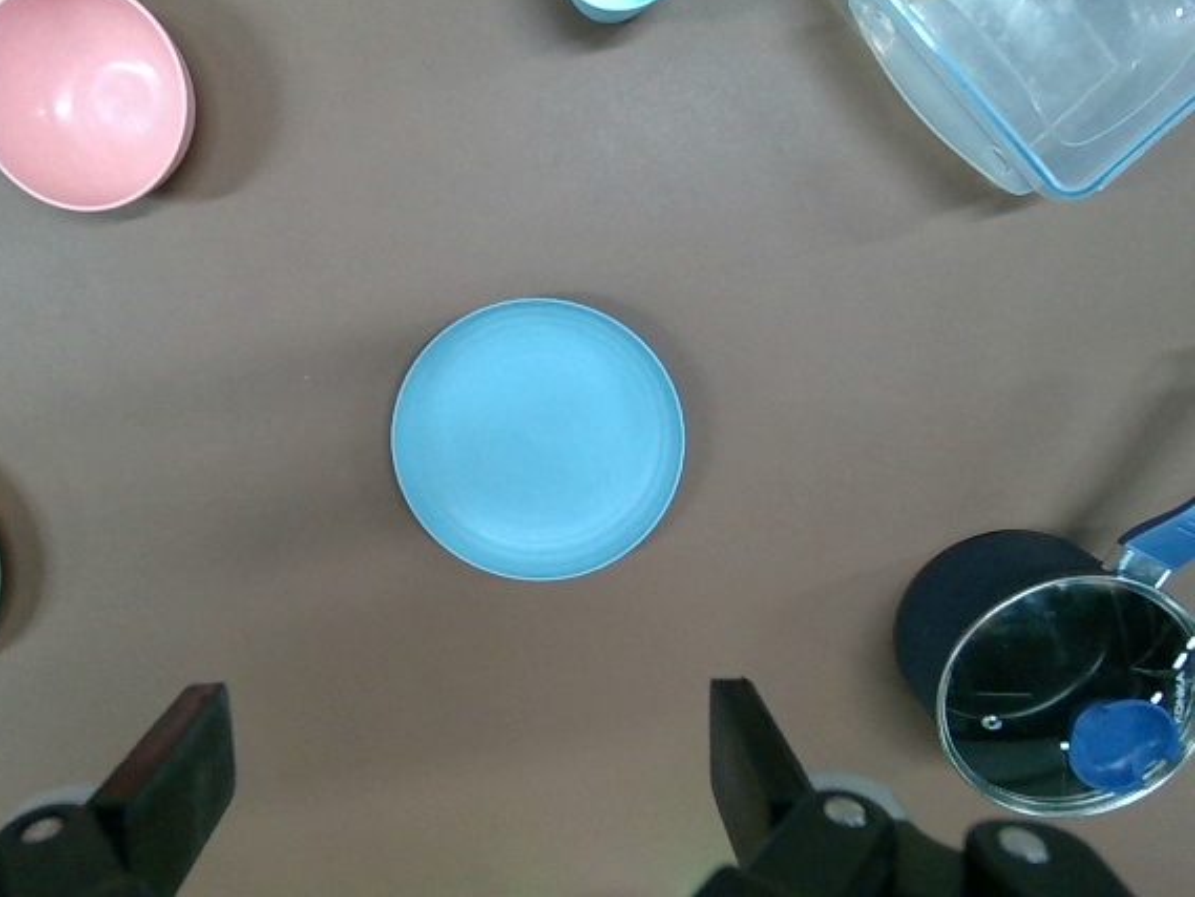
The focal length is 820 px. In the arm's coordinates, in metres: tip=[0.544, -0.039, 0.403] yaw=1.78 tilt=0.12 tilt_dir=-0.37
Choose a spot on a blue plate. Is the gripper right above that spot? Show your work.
Blue plate: pixel (540, 437)
Going straight down, the gripper lands at: (545, 354)
Error right in the picture: about -0.003 m
Error up in the picture: about -0.060 m
Picture right, in the arm's axes = (cos(yaw), sin(yaw)) = (cos(1.78), sin(1.78)) = (-0.208, 0.978)
Picture up, in the arm's axes = (-sin(yaw), cos(yaw)) = (-0.978, -0.208)
Move = error right * picture right + error up * picture up = -0.003 * (-0.208, 0.978) + (-0.060) * (-0.978, -0.208) = (0.059, 0.010) m
New position = tip + move = (0.544, -0.039) + (0.059, 0.010) = (0.603, -0.029) m
Length of the move = sqrt(0.059^2 + 0.010^2) = 0.060 m
Lined up (within 0.02 m)? 0.060 >= 0.02, so no
